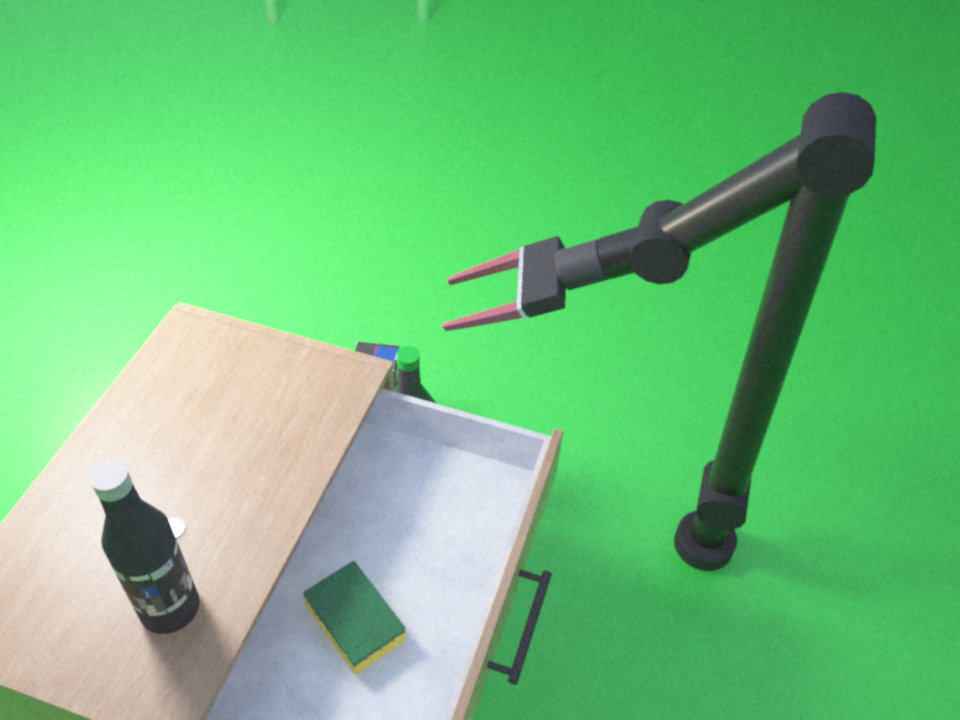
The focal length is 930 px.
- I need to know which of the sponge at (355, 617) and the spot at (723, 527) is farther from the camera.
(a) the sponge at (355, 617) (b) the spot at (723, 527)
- b
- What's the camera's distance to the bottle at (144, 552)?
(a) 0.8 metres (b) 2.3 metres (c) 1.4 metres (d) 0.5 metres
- a
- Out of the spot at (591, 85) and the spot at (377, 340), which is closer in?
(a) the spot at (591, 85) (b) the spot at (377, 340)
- b
